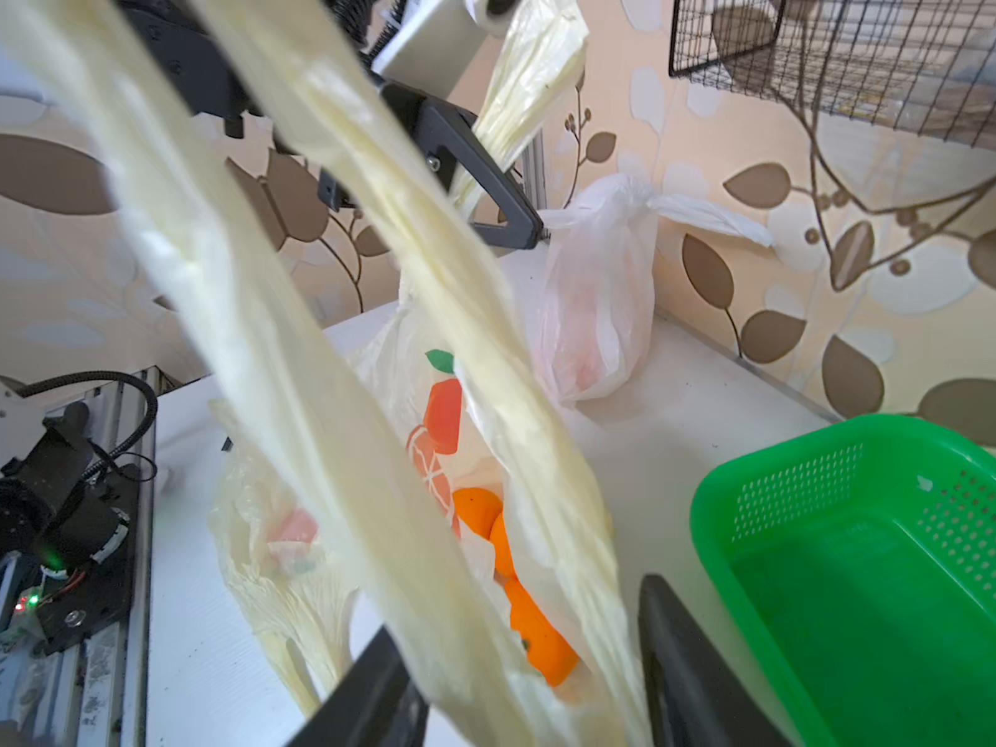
[request] How far is the white bag at 594,304 displaced sideways from the gripper fingers? Report lengths in millimeters. Leave out the unit. Use signs: + is right.
[reply] 65
[request] how much further forward from fingertips to the white bag at 594,304
Report lengths in millimeters. Leave out the unit.
[reply] 402
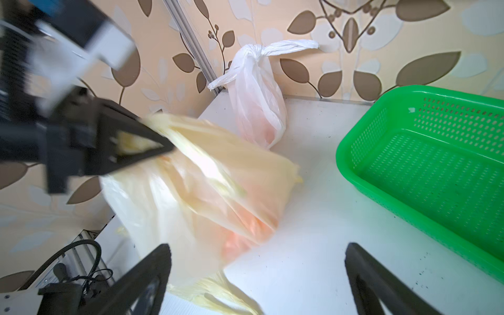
[request] How far is the white bag at 256,104 displaced sideways from the gripper fingers? Report lengths in millimeters. Leave out the unit. Use signs: + is right.
[reply] -2
[request] how much further forward from fingertips to the white bag at 256,104
Report lengths in millimeters. Leave out the unit.
[reply] 407
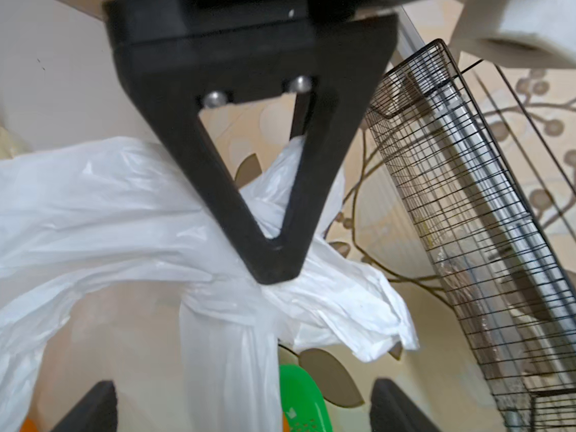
[request] How far is the loose twist at 219,290 displaced sideways from the gripper fingers? Report lengths in millimeters. Leave out the unit. Count right as positive.
[reply] -8
[request] how much further forward from fingertips to the loose twist at 219,290
Report lengths in millimeters. Leave out the unit.
[reply] 39
